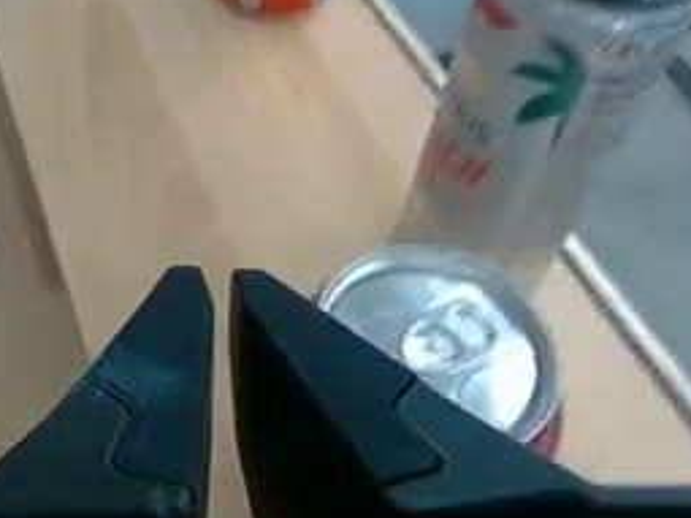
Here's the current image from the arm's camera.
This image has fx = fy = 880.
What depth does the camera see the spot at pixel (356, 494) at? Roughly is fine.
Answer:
Roughly 0.07 meters.
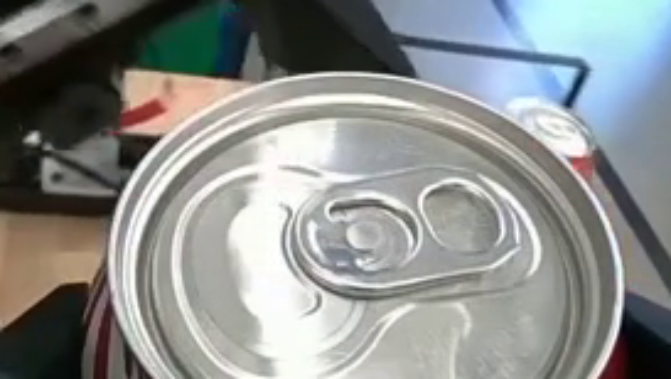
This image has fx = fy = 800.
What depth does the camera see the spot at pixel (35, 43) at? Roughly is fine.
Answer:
Roughly 0.18 meters.
